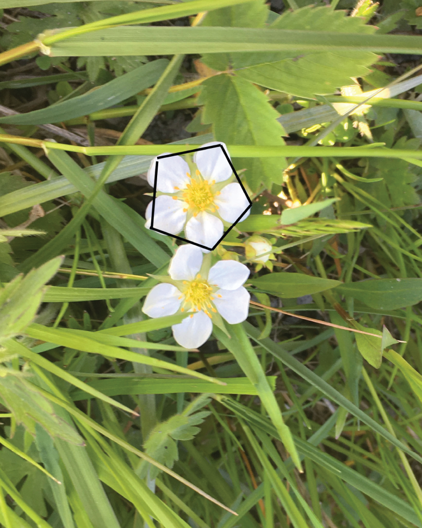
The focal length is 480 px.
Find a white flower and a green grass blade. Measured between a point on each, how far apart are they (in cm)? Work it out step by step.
White flower: pixel (199, 295), depth ≈ 9.1 cm
Green grass blade: pixel (105, 349), depth ≈ 7.8 cm
Gap in the image plane ≈ 1.7 cm
Depth gap = 9.1 - 7.8 = 1.3 cm
Straight-line distance = sqrt(gap in the image plane^2 + depth gap^2) = sqrt(1.7^2 + 1.3^2) = 2.1 cm
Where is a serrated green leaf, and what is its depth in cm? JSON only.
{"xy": [310, 63], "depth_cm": 8.8}
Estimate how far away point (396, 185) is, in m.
0.119
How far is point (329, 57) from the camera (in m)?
0.088
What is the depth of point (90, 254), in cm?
10.8
